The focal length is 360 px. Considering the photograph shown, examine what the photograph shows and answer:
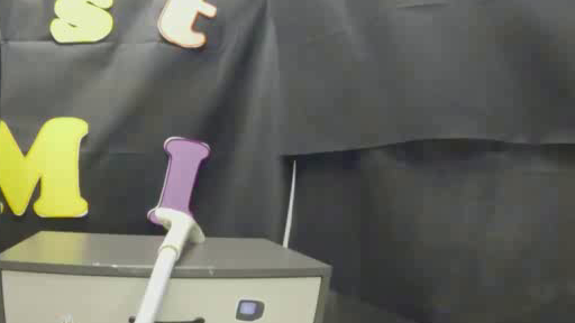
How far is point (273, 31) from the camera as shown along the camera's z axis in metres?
1.180

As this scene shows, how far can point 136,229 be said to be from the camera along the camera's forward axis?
95.5cm

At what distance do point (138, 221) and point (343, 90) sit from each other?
70.8 cm

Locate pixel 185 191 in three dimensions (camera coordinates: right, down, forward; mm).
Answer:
(-303, 101, 1053)

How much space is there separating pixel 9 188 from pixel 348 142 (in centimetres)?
89.7

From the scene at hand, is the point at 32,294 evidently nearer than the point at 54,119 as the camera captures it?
Yes

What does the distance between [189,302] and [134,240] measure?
0.249 meters

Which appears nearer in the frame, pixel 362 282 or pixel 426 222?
pixel 426 222

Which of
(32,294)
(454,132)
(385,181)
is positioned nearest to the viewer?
(32,294)

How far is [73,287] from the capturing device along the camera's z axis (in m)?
0.399

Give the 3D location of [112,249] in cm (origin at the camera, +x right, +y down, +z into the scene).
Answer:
(-28.7, 16.6, 53.3)

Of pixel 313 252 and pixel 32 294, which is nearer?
pixel 32 294

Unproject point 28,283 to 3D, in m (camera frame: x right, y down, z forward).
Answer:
(-0.346, 0.185, 0.372)

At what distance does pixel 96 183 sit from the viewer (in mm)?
890

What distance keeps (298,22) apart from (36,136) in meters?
0.875

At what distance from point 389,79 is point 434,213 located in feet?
1.160

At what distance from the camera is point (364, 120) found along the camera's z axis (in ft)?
2.859

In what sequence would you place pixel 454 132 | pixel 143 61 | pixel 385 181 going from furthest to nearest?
pixel 143 61 > pixel 385 181 > pixel 454 132

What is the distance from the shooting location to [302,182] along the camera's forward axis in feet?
3.553

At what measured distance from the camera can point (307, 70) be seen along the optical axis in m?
1.051

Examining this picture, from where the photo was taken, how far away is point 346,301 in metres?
0.872

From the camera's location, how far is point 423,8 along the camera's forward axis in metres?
0.721

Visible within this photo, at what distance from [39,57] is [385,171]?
0.992 metres
